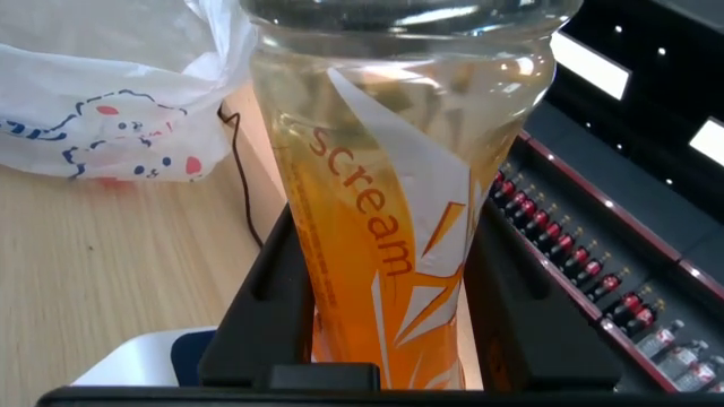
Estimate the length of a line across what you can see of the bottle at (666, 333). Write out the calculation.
True span ≈ 21.7 cm
Edges: (642, 352), (682, 323)
Span in the image = sqrt((682 - 642)^2 + (352 - 323)^2) = 49 px
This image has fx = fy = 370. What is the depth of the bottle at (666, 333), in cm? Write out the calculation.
Depth = focal length * true span / span in the image = 370 * 21.7 / 49 = 163.9 cm
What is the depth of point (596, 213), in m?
1.791
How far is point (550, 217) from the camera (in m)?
1.826
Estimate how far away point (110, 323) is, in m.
0.203
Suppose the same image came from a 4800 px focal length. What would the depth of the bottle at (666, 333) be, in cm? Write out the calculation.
Depth = focal length * true span / span in the image = 4800 * 21.7 / 49 = 2125.7 cm
